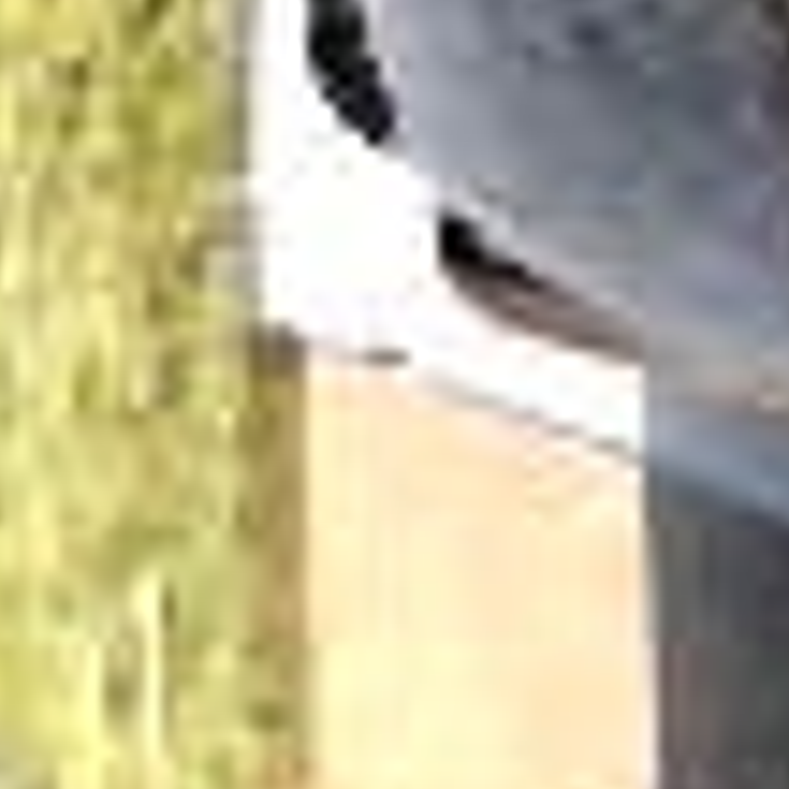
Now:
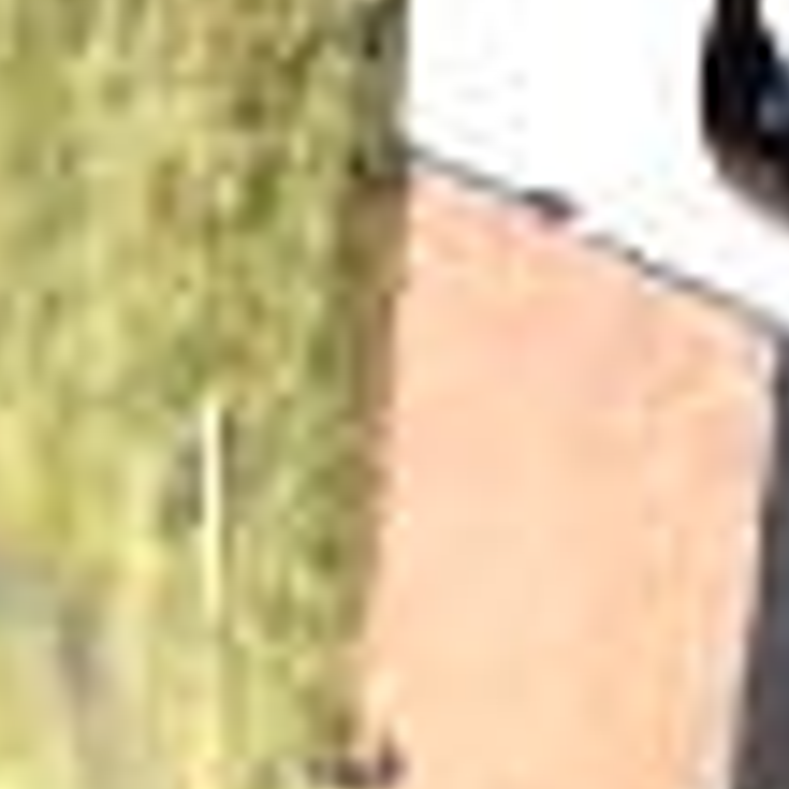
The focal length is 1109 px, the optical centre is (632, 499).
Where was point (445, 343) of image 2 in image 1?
[350, 506]
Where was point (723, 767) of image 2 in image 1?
out of view
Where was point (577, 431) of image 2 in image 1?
[477, 568]
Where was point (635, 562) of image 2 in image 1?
[544, 684]
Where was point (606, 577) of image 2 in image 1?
[520, 702]
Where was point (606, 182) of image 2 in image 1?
[421, 329]
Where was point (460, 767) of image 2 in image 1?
out of view
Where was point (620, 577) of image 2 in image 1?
[533, 700]
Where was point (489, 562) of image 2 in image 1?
[414, 704]
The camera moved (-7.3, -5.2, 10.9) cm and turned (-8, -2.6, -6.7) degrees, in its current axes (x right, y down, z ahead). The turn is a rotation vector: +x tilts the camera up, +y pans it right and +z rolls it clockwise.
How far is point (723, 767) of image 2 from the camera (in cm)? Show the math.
In image 1: out of view, so can't triangulate
Depth ≈ 146.5 cm
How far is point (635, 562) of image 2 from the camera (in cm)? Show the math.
In image 1: (544, 684)
Lens distortion: small
With the camera's turn undone = (544, 684) rotated by (8, 2.6, 6.7) degrees = (584, 519)
Parallax in x = 584 − 635 = -51 px
Pixels from centre = 584 − 632 = -48 px
Depth = (focal length × move right − pixels from centre × move ahead) / parallax = (1109 × (-7.3) − (-48) × 10.9) / (-51) = (-8095.7 − (-523.2)) / (-51) = -7572.5 / (-51) = 148.5 cm
